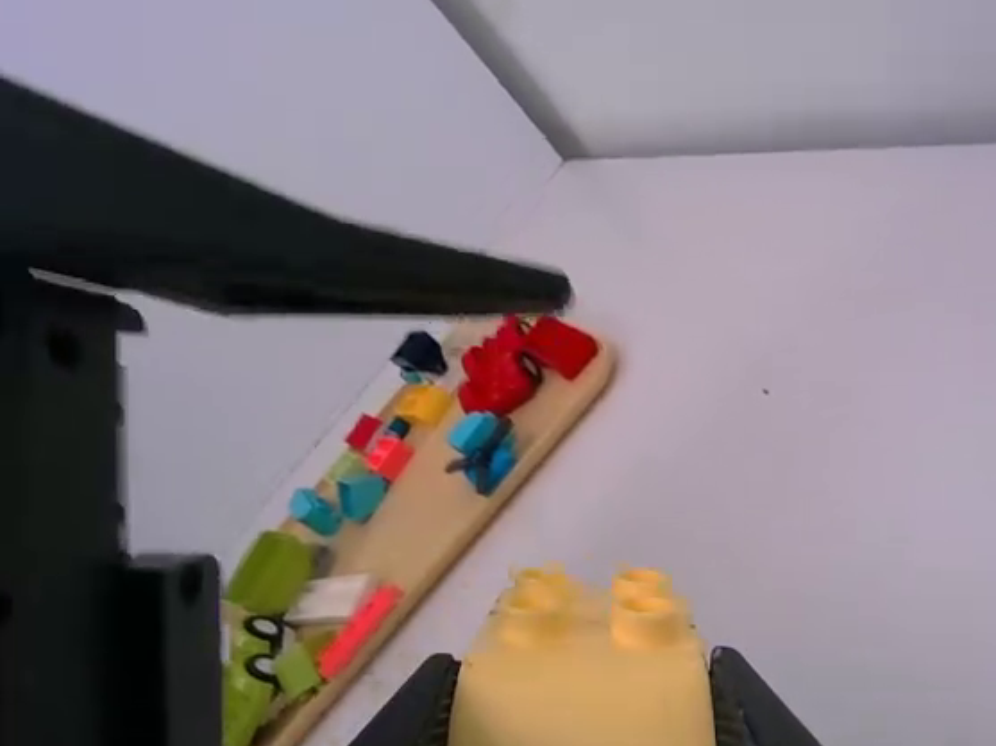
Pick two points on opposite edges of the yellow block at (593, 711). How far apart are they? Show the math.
Physical size ≈ 3.0 cm
Endpoints: (453, 711), (710, 711)
Size in pixels = 710 - 453 = 257 px
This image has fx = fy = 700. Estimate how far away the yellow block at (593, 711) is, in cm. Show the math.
Depth = focal length · physical size / size in pixels = 700 · 3.0 / 257 = 8.2 cm
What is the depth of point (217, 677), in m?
0.143
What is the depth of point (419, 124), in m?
0.721
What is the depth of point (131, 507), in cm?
69.4
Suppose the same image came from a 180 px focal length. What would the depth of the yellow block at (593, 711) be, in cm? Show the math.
Depth = focal length · physical size / size in pixels = 180 · 3.0 / 257 = 2.1 cm
